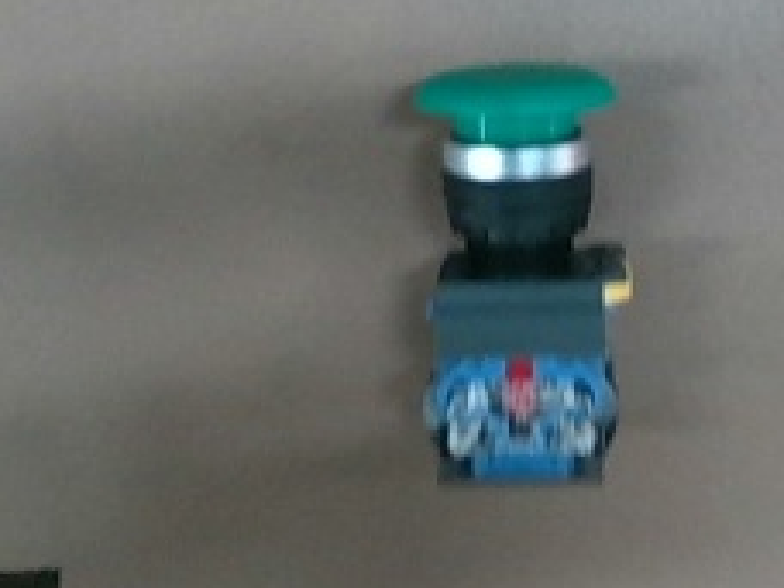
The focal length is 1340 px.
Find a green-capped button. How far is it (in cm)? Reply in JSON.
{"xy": [493, 101], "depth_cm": 26.3}
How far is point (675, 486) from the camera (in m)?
0.288
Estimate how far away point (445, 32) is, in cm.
28.0
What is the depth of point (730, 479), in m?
0.288
